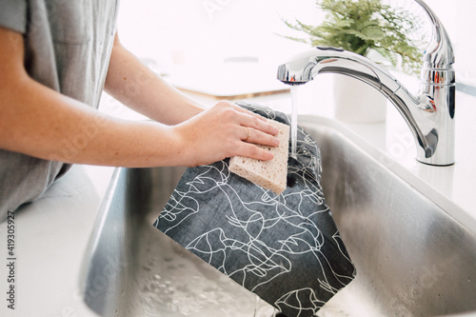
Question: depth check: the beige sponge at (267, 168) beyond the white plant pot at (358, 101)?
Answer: no

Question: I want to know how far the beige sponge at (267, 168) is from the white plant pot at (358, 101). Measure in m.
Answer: Looks like 0.376 m.

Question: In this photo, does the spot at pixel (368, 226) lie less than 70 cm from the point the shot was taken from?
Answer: no

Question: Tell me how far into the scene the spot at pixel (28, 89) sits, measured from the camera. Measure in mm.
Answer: Roughly 930 mm.

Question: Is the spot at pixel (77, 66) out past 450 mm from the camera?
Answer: yes

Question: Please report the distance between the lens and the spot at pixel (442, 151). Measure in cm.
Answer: 120.0 cm, roughly.

